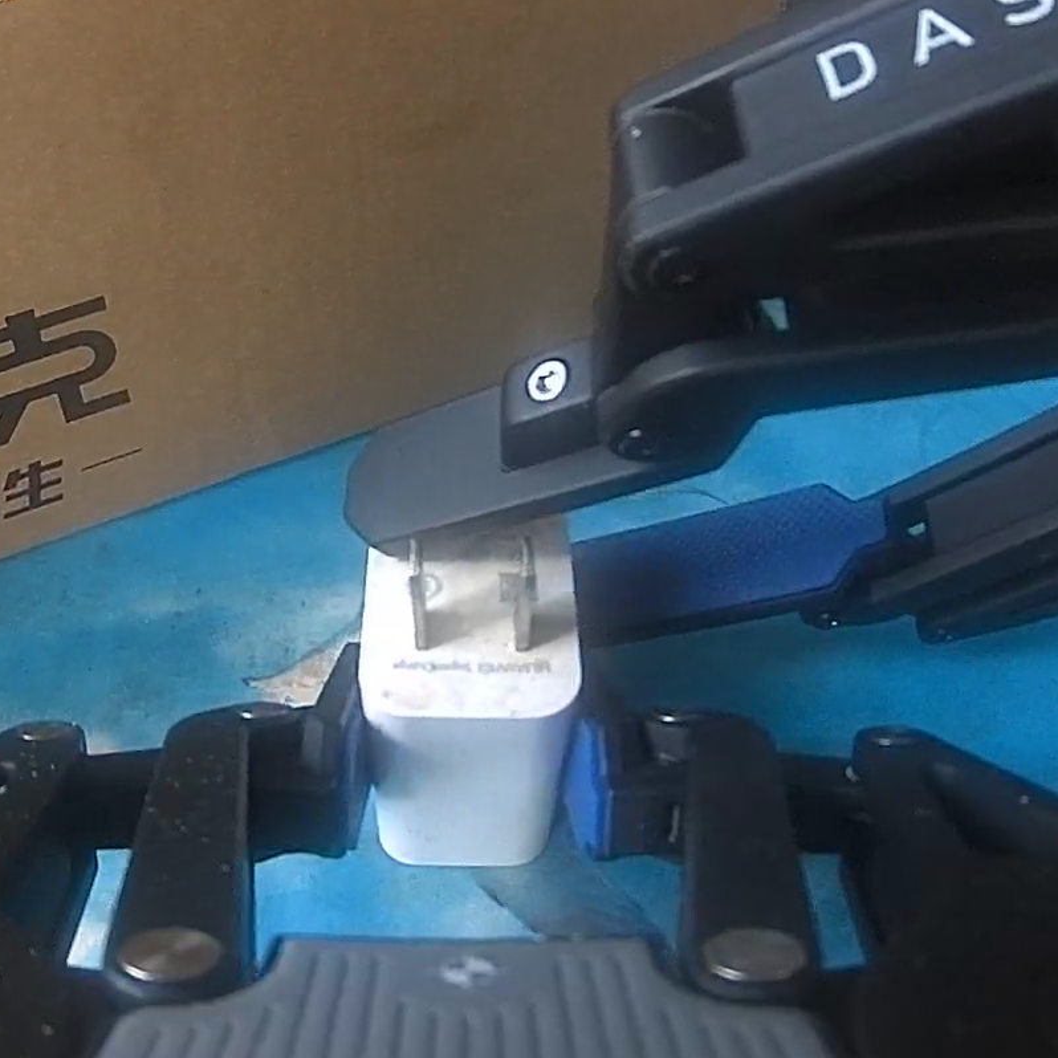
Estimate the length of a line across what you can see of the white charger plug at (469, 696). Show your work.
Real span ≈ 2.5 cm
Edges: (364, 706), (578, 686)
Apparent span = √((578 - 364)² + (706 - 686)²) = 215 px
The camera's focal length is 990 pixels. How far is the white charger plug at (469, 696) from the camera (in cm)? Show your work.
Depth = focal length · real span / apparent span = 990 · 2.5 / 215 = 11.5 cm
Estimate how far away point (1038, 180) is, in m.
0.07
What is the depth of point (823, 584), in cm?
14.3
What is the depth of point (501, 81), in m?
0.18
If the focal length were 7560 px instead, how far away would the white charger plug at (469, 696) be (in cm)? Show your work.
Depth = focal length · real span / apparent span = 7560 · 2.5 / 215 = 87.9 cm
